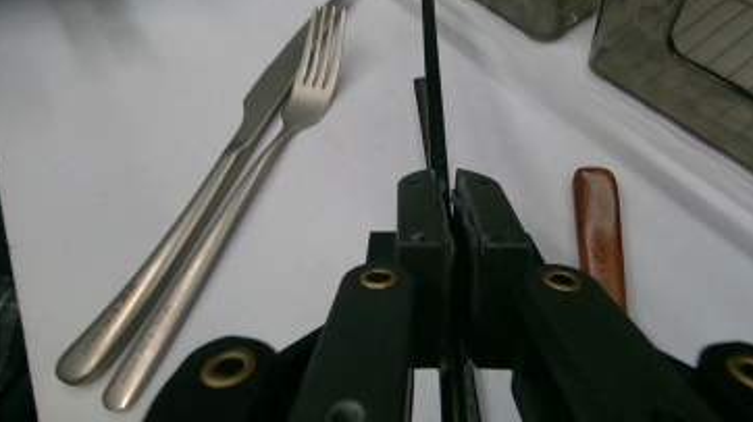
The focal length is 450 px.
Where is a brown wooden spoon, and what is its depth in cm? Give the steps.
Pixel: (600, 227)
Edge pixels: (579, 241), (620, 237)
Size in pixels = √((620 − 579)² + (241 − 237)²) = 41 px
Real size ≈ 1.4 cm
Distance = focal length × real size / size in pixels = 450 × 1.4 / 41 = 15.4 cm
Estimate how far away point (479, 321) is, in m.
0.068
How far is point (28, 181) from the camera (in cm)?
23.3
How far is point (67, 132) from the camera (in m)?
0.249
